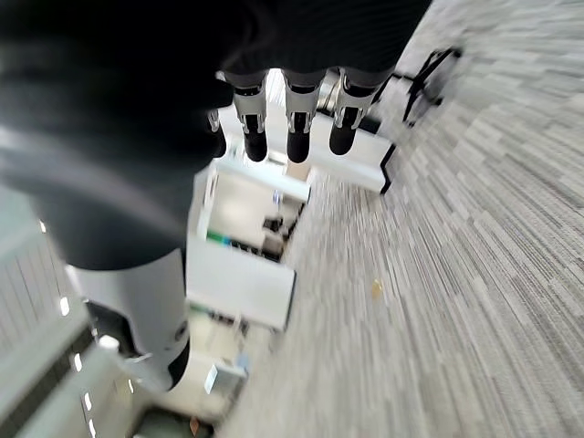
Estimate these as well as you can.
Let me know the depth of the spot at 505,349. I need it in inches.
about 27.2in

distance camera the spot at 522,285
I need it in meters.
about 0.717m

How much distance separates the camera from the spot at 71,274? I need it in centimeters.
about 6.0cm

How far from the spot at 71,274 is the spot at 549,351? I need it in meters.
about 0.850m

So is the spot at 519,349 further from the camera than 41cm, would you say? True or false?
true

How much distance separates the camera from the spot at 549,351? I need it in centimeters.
about 60.1cm

